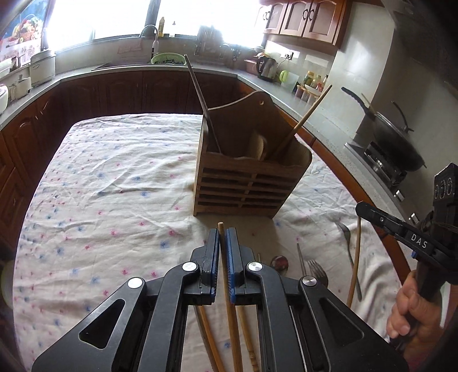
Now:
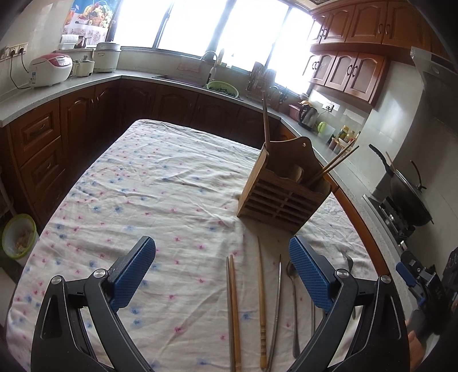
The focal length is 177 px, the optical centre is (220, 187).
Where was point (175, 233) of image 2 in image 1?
[120, 265]
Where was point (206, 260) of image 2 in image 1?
hidden
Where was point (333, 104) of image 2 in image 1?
[293, 52]
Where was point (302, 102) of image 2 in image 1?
[258, 55]
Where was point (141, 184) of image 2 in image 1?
[77, 209]
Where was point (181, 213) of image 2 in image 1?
[124, 234]
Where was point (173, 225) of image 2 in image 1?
[116, 254]
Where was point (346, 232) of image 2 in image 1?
[335, 193]
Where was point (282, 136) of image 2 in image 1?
[242, 93]
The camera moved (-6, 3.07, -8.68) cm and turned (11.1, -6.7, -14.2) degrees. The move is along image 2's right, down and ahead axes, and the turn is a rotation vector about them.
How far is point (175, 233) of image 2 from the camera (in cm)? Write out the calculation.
In image 1: (120, 265)
Lens distortion: too large to triangulate
Depth by eye ≈ 26.8 cm
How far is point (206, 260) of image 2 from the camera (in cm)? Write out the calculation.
In image 1: hidden, so can't triangulate
Depth by eye ≈ 24.9 cm
